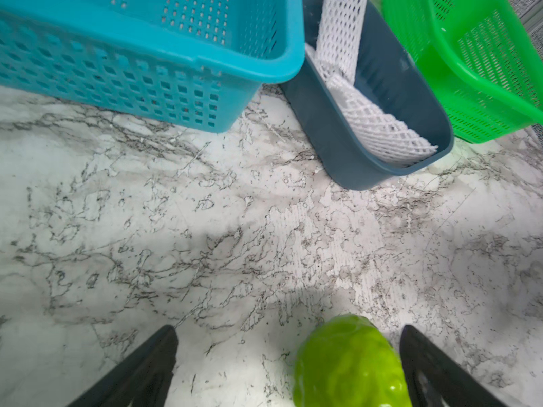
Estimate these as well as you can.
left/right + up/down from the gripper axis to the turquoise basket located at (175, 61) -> Left by 5 centimeters / up by 10 centimeters.
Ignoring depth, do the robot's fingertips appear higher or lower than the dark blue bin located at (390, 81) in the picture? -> Lower.
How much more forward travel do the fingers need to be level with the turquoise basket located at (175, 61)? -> 7 centimeters.
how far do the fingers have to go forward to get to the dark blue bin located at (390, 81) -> 27 centimeters.
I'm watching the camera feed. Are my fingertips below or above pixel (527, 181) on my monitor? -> Below.
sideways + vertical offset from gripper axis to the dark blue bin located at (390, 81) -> Right by 14 centimeters / up by 9 centimeters.
